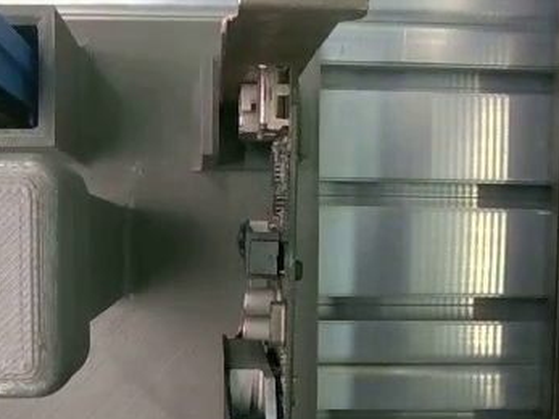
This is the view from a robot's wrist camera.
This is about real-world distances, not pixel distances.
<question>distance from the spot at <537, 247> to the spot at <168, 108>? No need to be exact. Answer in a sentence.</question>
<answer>From the spot at <537, 247> to the spot at <168, 108> it is 14 cm.</answer>
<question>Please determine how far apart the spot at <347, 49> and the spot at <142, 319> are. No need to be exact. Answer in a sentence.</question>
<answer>Measured in 3D, the distance from the spot at <347, 49> to the spot at <142, 319> is 12 cm.</answer>
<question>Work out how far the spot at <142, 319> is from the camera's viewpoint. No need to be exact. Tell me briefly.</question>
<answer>The spot at <142, 319> is at a depth of 21 cm.</answer>
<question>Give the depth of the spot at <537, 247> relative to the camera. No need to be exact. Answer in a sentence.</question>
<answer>The estimated depth of the spot at <537, 247> from the camera is 23 cm.</answer>
